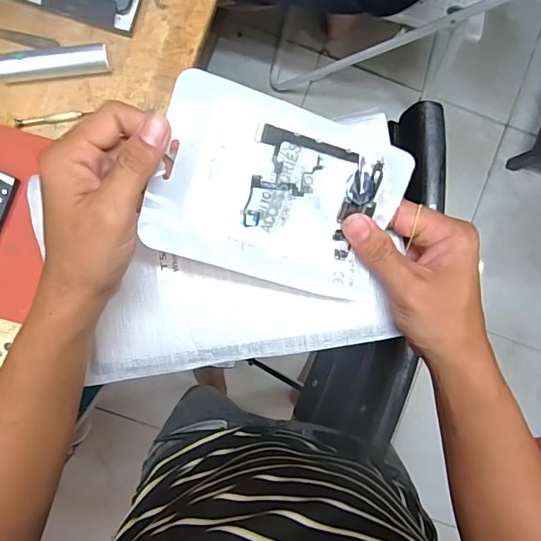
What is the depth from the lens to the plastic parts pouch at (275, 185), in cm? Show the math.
Edge pixels: (167, 116), (408, 185)
Physical size across the view ≈ 16.0 cm
Size in pixels = √((408 - 167)² + (185 - 116)²) = 251 px
Focal length ≈ 450 px
Distance from the camera = focal length · physical size / size in pixels = 450 · 16.0 / 251 = 28.7 cm
